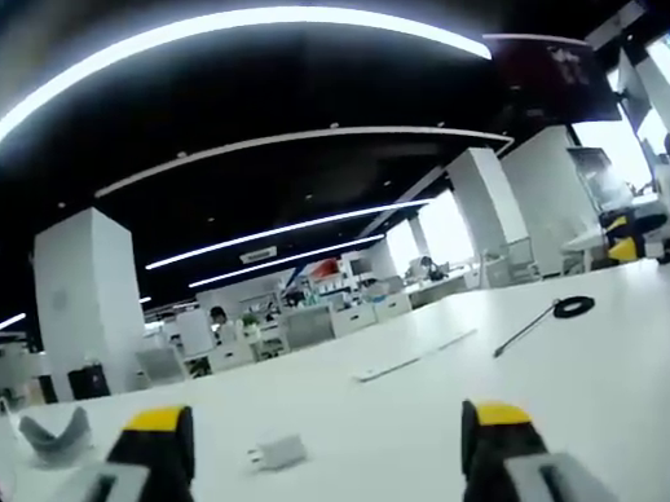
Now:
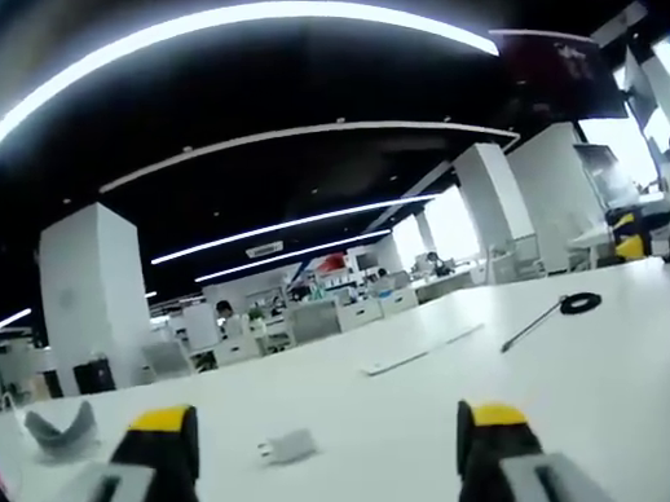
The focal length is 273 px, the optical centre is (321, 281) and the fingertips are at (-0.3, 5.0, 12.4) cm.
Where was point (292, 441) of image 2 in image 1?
[283, 447]
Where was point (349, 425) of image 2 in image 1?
[341, 431]
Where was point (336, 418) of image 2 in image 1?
[328, 424]
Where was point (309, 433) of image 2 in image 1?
[300, 439]
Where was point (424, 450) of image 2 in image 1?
[416, 457]
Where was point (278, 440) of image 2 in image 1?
[269, 446]
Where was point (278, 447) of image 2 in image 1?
[268, 452]
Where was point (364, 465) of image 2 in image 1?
[354, 471]
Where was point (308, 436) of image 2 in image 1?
[298, 442]
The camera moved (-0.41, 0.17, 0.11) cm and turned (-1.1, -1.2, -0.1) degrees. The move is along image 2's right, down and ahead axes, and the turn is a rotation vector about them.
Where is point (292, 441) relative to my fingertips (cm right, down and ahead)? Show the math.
Match in image 1: (283, 447)
Lens distortion: too large to triangulate
Estimated depth ≈ 25.9 cm
Right of the camera ≈ -3.1 cm
Down from the camera ≈ 17.5 cm
Offset = (right, down, depth) - fingertips = (-3.1, 17.5, 25.9) - (-0.3, 5.0, 12.4) = (-2.8, 12.5, 13.5) cm
Between the fingers? no
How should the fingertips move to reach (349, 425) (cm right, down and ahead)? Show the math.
Match in image 1: (341, 431)
Lens distortion: too large to triangulate
Estimated depth ≈ 31.3 cm
Right of the camera ≈ 3.6 cm
Down from the camera ≈ 18.4 cm
Offset = (right, down, depth) - fingertips = (3.6, 18.4, 31.3) - (-0.3, 5.0, 12.4) = (3.9, 13.4, 18.9) cm
Between the fingers? no
